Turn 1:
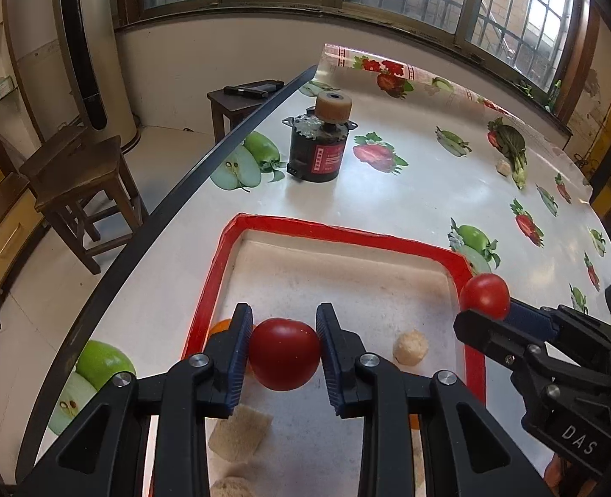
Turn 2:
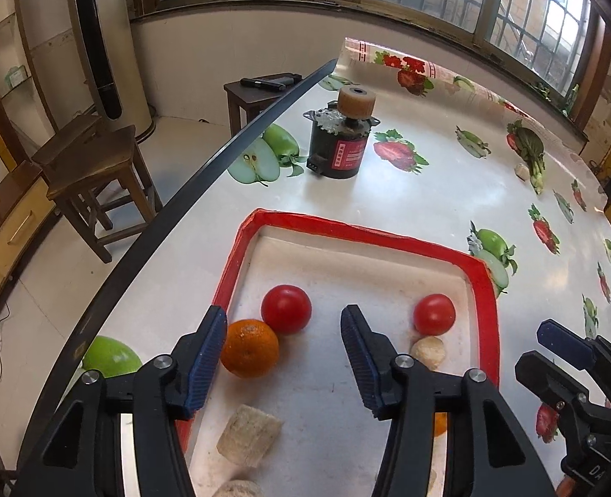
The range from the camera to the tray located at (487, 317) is 171 millimetres.
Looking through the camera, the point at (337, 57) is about 1009 millimetres away.
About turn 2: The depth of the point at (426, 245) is 190 millimetres.
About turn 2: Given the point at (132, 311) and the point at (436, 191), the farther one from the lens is the point at (436, 191).
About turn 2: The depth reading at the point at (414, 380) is 68 millimetres.
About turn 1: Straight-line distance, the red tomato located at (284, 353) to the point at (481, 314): 97 millimetres.
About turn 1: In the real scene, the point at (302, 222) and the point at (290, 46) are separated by 1254 millimetres, point to point.
